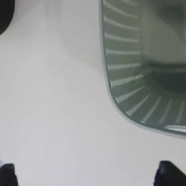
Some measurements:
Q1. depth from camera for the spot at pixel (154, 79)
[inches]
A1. I'd say 11.9 inches.

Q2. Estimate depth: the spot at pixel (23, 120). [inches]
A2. The depth is 13.7 inches.

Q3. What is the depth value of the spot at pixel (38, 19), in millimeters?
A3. Maybe 337 millimeters.

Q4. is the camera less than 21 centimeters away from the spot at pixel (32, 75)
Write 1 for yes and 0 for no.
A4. 0

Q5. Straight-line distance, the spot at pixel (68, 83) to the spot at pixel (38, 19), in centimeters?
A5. Estimated: 7.3 centimeters.

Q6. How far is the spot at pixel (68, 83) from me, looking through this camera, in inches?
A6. Estimated at 13.0 inches.

